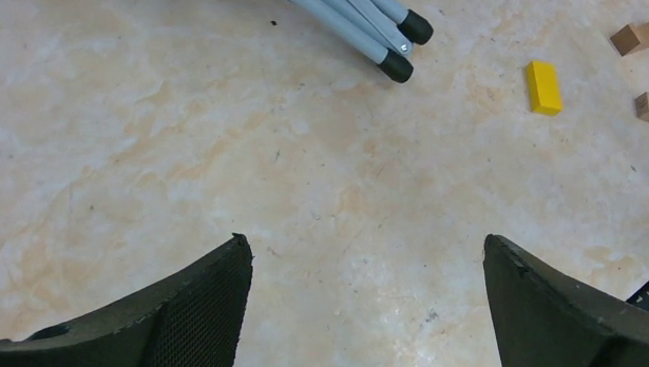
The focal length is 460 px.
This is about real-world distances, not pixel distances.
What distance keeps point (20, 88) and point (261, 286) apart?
202 millimetres

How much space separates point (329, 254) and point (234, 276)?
0.186 meters

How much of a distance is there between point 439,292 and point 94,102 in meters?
0.270

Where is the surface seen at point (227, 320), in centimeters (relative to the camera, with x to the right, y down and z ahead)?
(-2.6, 3.6, 12.4)

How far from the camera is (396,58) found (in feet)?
1.134

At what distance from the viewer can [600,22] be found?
0.474m

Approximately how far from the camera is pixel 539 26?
449 mm

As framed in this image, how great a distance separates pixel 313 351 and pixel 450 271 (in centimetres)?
11.4

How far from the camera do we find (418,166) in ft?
1.166

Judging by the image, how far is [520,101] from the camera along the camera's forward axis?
0.405 m

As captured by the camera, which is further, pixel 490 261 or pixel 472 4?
pixel 472 4

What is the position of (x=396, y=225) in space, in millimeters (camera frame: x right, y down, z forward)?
(53, 31, 332)

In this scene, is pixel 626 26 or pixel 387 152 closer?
pixel 387 152

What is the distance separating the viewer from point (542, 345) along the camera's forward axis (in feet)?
0.312

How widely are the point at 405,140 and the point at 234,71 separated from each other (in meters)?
0.142

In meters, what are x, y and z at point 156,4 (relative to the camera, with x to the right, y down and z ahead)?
(-0.126, -0.135, 0.358)

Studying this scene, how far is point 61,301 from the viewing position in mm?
272

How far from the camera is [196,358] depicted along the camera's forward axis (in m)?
0.103

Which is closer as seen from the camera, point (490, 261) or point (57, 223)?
point (490, 261)

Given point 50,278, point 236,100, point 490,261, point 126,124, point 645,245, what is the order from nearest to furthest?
point 490,261
point 50,278
point 126,124
point 236,100
point 645,245

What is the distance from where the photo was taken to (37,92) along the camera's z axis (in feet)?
1.031

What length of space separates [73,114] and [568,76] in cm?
42.7

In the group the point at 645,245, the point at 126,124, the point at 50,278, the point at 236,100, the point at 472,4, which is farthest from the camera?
the point at 472,4
